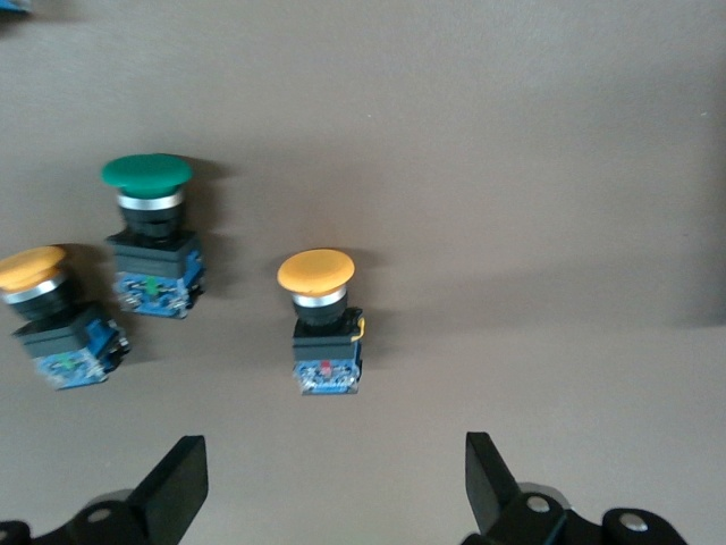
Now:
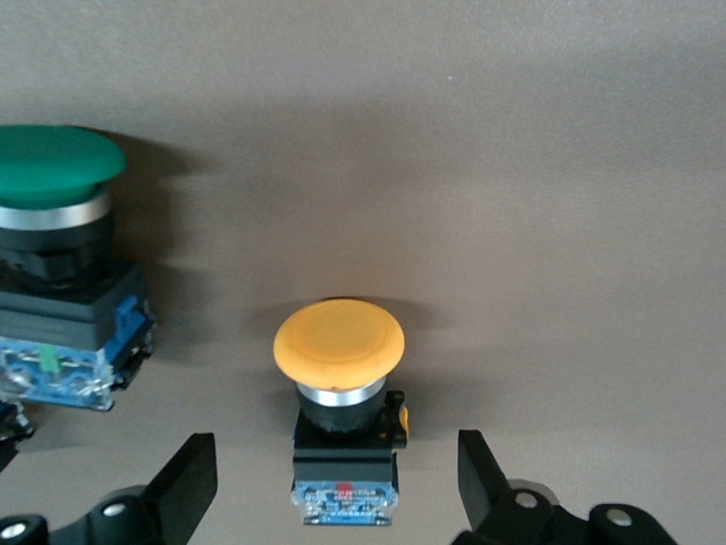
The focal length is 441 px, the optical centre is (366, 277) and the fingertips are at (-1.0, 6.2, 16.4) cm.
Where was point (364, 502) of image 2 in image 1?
[339, 376]
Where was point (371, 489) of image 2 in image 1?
[342, 366]
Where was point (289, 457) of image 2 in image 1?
[291, 348]
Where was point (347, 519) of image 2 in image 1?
[329, 389]
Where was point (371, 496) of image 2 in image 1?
[342, 371]
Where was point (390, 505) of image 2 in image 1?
[357, 381]
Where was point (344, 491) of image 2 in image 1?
[325, 367]
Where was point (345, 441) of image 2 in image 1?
[323, 333]
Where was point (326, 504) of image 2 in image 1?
[315, 378]
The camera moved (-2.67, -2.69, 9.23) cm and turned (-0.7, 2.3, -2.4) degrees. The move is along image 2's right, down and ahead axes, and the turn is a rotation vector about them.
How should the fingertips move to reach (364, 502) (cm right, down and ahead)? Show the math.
Same point in image 1: (339, 376)
Lens distortion: small
Corrected for the turn = (339, 376) rotated by (0.7, -2.3, 2.4) degrees = (317, 369)
Parallax in y = 369 - 502 = -133 px
Pixels from centre = 369 - 277 = 92 px
Depth = (focal length · move down - pixels from centre · move ahead) / parallax = (441 · (-2.69) - 92 · 9.23) / (-133) = (-1186.29 - 849.16) / (-133) = -2035.45 / (-133) = 15.3 cm
Right of the camera = (x - centre x) · depth / focal length = (364 - 366) · 15.3 / 441 = -0.1 cm
Down from the camera = (y - centre y) · depth / focal length = (502 - 277) · 15.3 / 441 = 7.8 cm
From the fingertips = (right, down, depth) - fingertips = (-0.1, 7.8, 15.3) - (-1.0, 6.2, 16.4) = (0.9, 1.6, -1.1) cm
Between the fingers? maybe
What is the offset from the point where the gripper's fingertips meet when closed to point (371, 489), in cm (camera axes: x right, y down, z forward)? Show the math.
Same point in image 1: (342, 366)
Lens distortion: small
Corrected for the turn = (342, 366) rotated by (0.7, -2.3, 2.4) degrees = (321, 359)
Parallax in y = 359 - 489 = -130 px
Pixels from centre = 359 - 277 = 82 px
Depth = (focal length · move down - pixels from centre · move ahead) / parallax = (441 · (-2.69) - 82 · 9.23) / (-130) = (-1186.29 - 756.86) / (-130) = -1943.15 / (-130) = 14.9 cm
Right of the camera = (x - centre x) · depth / focal length = (371 - 366) · 14.9 / 441 = 0.2 cm
Down from the camera = (y - centre y) · depth / focal length = (489 - 277) · 14.9 / 441 = 7.2 cm
From the fingertips = (right, down, depth) - fingertips = (0.2, 7.2, 14.9) - (-1.0, 6.2, 16.4) = (1.2, 1.0, -1.5) cm
Between the fingers? yes
